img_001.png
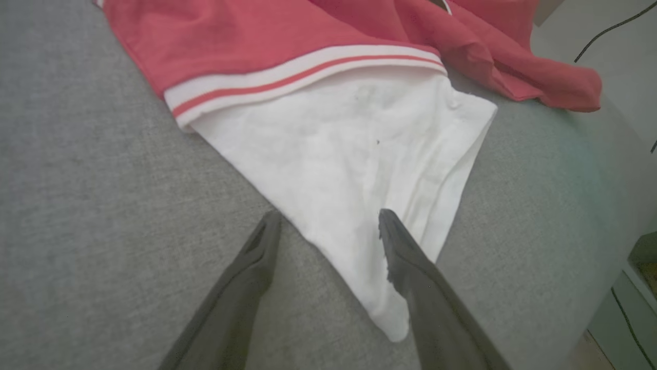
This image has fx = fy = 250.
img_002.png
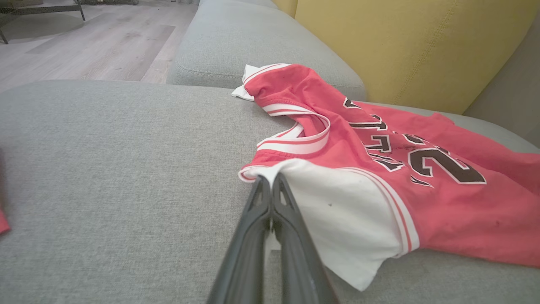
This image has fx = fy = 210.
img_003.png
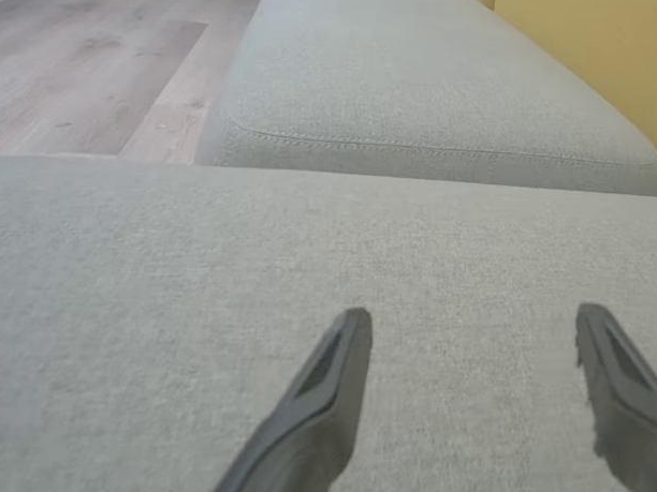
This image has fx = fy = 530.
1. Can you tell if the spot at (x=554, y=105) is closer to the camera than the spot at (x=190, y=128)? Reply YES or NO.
YES
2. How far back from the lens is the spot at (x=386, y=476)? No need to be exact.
~18 centimeters
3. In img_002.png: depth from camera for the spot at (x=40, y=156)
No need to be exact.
~18 centimeters
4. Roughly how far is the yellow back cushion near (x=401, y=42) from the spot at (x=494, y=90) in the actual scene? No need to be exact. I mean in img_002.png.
~33 centimeters
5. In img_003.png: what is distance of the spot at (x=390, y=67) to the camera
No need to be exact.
~66 centimeters
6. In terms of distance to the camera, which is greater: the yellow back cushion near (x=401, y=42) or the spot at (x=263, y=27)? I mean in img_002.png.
the spot at (x=263, y=27)
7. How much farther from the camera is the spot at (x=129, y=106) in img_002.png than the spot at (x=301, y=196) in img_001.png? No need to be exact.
15 centimeters
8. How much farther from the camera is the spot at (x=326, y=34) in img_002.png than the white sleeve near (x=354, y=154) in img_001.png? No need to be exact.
78 centimeters
